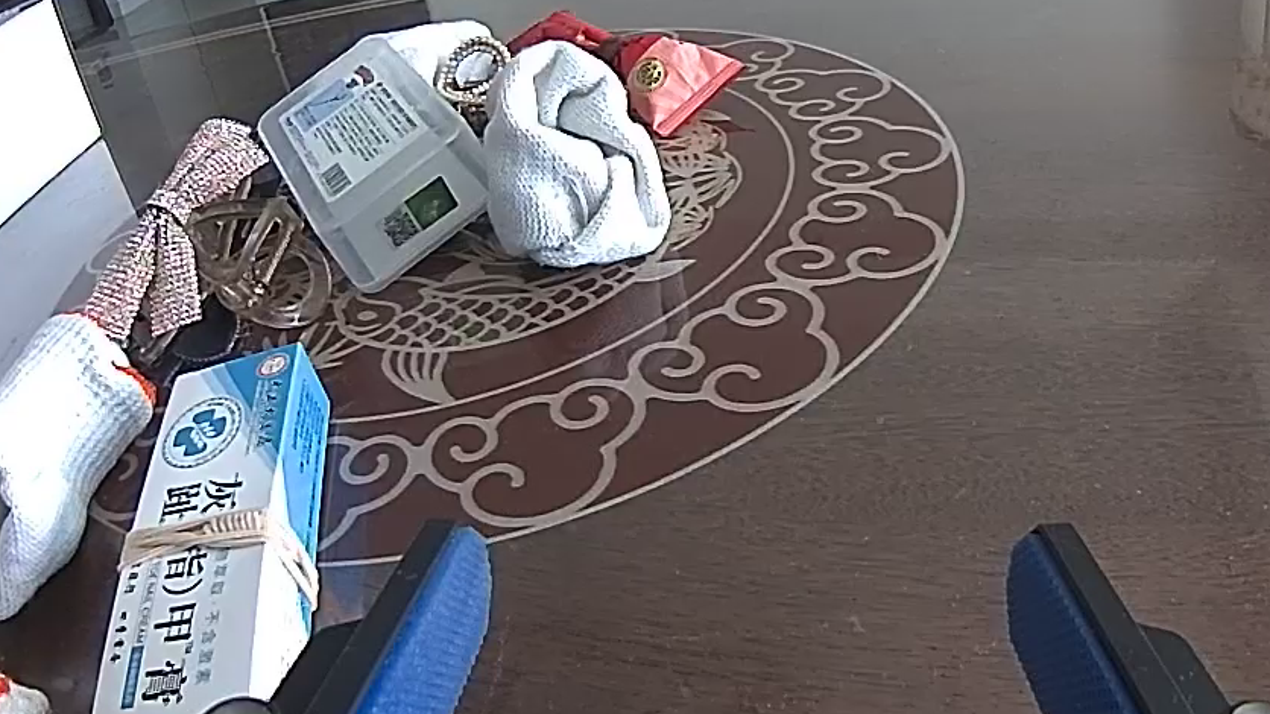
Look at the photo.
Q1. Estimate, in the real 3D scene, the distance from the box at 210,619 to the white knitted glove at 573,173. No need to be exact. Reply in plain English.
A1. About 152 millimeters apart.

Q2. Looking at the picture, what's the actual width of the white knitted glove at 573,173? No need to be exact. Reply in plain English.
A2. That'd be about 49 millimeters.

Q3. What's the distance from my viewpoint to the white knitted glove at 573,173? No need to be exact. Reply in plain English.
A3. 256 millimeters from the camera.

